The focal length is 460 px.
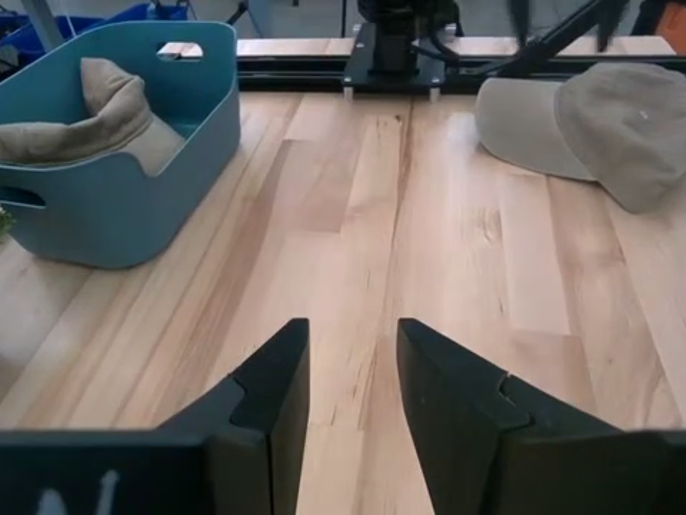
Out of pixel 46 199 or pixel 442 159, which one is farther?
pixel 442 159

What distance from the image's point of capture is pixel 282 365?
0.261 ft

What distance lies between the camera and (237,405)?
0.07 m

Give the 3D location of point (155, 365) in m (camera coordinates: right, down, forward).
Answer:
(-0.134, 0.077, 0.320)

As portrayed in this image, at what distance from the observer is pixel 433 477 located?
3.34 inches

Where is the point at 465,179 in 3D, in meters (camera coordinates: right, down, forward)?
(0.118, -0.076, 0.461)

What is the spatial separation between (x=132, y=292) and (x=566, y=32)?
54.0 cm

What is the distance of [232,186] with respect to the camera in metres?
0.47

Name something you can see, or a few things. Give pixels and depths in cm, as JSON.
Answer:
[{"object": "blue bin", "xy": [97, 186], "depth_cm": 32.9}]

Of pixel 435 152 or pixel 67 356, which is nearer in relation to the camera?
pixel 67 356

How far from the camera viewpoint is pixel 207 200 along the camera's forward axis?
0.46m

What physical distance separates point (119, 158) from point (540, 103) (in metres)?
0.42

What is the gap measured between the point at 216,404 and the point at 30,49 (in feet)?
10.77

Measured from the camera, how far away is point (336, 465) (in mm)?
268

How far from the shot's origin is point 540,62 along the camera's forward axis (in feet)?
1.88

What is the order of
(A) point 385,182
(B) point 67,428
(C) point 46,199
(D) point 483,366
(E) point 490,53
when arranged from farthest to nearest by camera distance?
1. (E) point 490,53
2. (A) point 385,182
3. (C) point 46,199
4. (B) point 67,428
5. (D) point 483,366

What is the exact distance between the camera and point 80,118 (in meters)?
0.49

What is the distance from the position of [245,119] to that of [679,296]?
47.4cm
